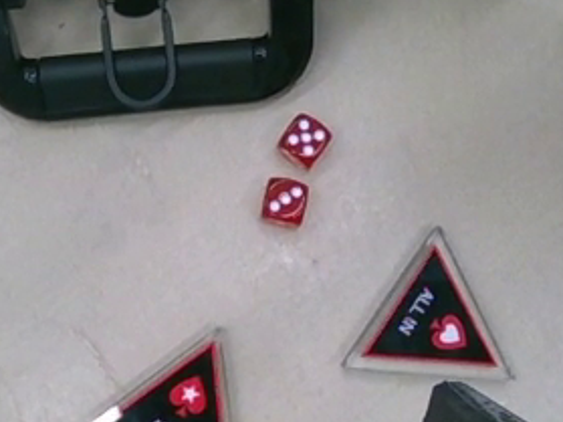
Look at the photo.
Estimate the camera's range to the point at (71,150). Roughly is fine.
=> 15 in.
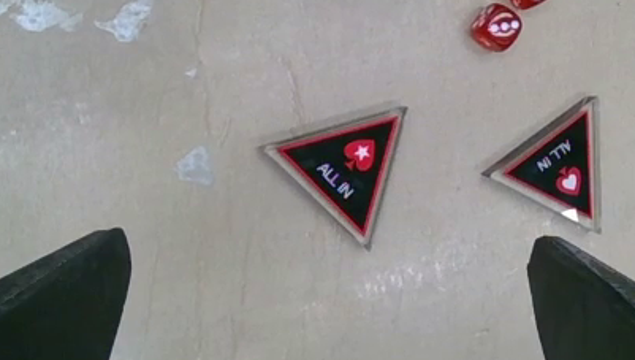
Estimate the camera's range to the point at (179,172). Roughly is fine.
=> 12 in.
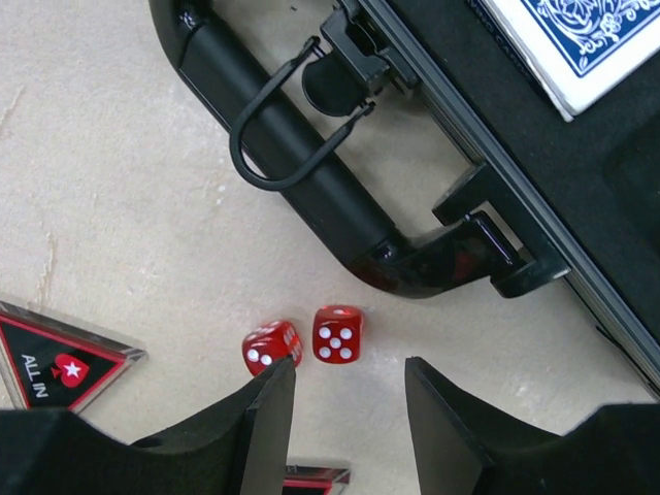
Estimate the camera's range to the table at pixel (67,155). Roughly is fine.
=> 7 in.
